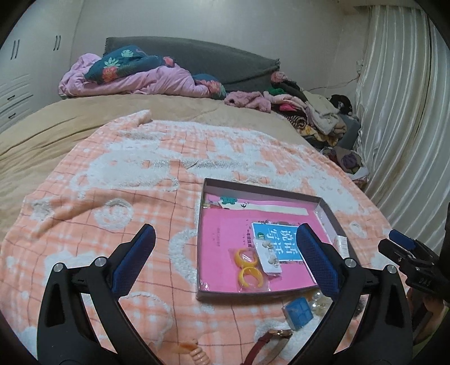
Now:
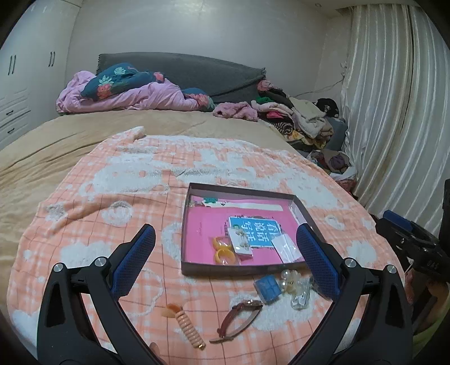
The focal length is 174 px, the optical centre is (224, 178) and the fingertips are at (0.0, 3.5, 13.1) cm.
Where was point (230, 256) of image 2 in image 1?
[257, 277]
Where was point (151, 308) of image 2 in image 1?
[158, 344]
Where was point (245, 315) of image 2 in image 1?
[271, 344]
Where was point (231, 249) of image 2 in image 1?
[258, 266]
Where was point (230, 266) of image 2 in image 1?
[258, 292]
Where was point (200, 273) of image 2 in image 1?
[219, 298]
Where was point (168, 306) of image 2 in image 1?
[181, 345]
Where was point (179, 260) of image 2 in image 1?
[193, 282]
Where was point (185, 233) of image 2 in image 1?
[200, 243]
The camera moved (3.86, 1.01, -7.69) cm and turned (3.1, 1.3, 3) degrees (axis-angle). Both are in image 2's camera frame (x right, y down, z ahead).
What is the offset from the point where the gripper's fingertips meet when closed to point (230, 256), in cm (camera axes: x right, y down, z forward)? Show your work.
Same point in image 1: (257, 277)
Lens distortion: too large to triangulate
Estimated depth ≈ 28.4 cm
Right of the camera ≈ 1.0 cm
Down from the camera ≈ 13.7 cm
From the fingertips = (right, down, depth) - fingertips = (1.0, 13.7, 28.4) - (0.0, 3.5, 13.1) = (1.0, 10.2, 15.3) cm
Between the fingers? no
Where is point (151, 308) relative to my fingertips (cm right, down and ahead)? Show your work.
Same point in image 1: (158, 344)
Lens distortion: too large to triangulate
Estimated depth ≈ 18.1 cm
Right of the camera ≈ -10.6 cm
Down from the camera ≈ 18.8 cm
From the fingertips = (right, down, depth) - fingertips = (-10.6, 18.8, 18.1) - (0.0, 3.5, 13.1) = (-10.6, 15.3, 5.0) cm
Between the fingers? no
